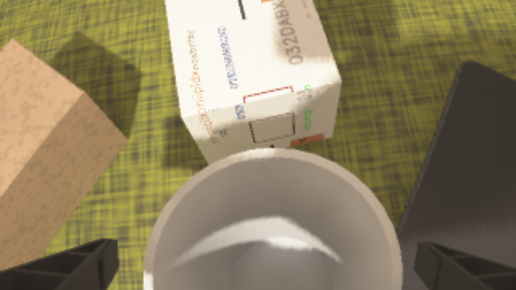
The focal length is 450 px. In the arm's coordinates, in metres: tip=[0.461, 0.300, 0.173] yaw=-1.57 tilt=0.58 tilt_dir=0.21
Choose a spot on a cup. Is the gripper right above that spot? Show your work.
Cup: at (273, 271)
Going straight down, the gripper lands at: (280, 279)
Error right in the image ≈ -0.004 m
Error up in the image ≈ 0.004 m
Image right, in the arm's axes = (cos(yaw), sin(yaw)) = (cos(-1.57), sin(-1.57)) = (0.001, -1.000)
Image up, in the arm's axes = (-sin(yaw), cos(yaw)) = (1.000, 0.001)
Move = error right × image right + error up × image up = -0.004 × (0.001, -1.000) + 0.004 × (1.000, 0.001) = (0.004, 0.004) m
New position = tip + move = (0.461, 0.300) + (0.004, 0.004) = (0.465, 0.304) m
Length of the move = √(0.004² + 0.004²) = 0.006 m
Lined up (within 0.02 m)? 0.006 < 0.02, so yes
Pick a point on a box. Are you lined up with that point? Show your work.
Box: at (247, 41)
Going straight down, the gripper lands at: (280, 279)
Error right in the image ≈ -0.011 m
Error up in the image ≈ 0.095 m
Image right, in the arm's axes = (cos(yaw), sin(yaw)) = (cos(-1.57), sin(-1.57)) = (0.001, -1.000)
Image up, in the arm's axes = (-sin(yaw), cos(yaw)) = (1.000, 0.001)
Move = error right × image right + error up × image up = -0.011 × (0.001, -1.000) + 0.095 × (1.000, 0.001) = (0.095, 0.011) m
New position = tip + move = (0.461, 0.300) + (0.095, 0.011) = (0.556, 0.311) m
Length of the move = √(0.095² + 0.011²) = 0.096 m
Lined up (within 0.02 m)? 0.096 ≥ 0.02, so no
